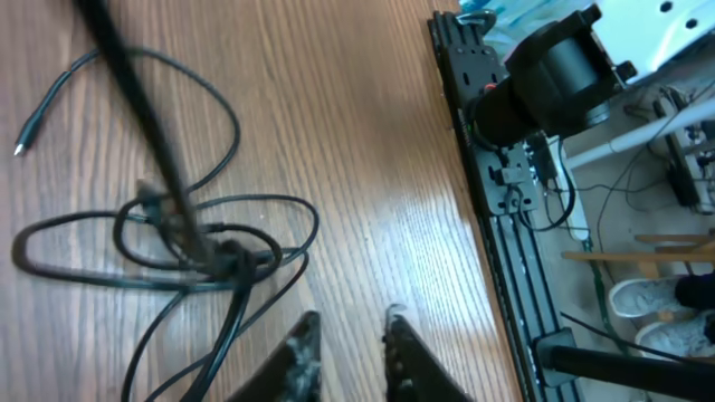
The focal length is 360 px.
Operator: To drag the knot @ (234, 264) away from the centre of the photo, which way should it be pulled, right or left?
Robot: left
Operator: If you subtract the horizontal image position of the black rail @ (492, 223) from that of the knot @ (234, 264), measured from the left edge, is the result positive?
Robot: no
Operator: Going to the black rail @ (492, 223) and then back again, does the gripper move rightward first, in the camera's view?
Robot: yes
